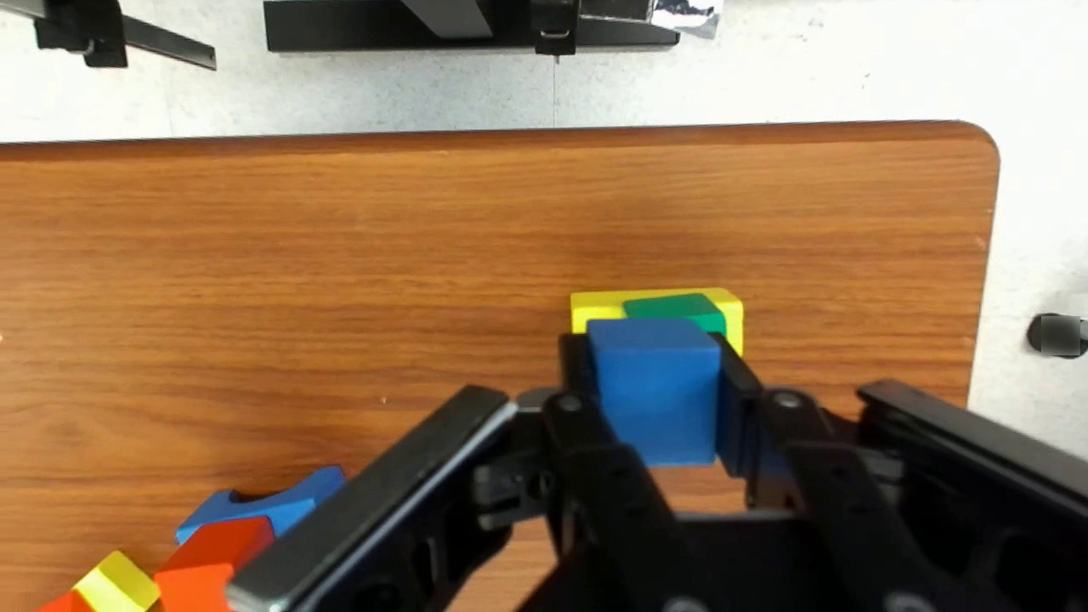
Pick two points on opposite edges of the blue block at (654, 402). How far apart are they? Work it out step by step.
Physical span ≈ 3.9 cm
Edge pixels: (654, 319), (654, 464)
Span in the image = 464 - 319 = 145 px
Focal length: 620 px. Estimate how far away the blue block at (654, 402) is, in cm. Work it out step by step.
Distance from the camera = focal length · physical span / span in the image = 620 · 3.9 / 145 = 16.7 cm
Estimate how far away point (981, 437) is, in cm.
11.3
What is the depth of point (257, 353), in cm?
26.3
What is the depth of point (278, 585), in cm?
8.0
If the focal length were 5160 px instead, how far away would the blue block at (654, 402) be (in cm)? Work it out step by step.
Distance from the camera = focal length · physical span / span in the image = 5160 · 3.9 / 145 = 138.8 cm
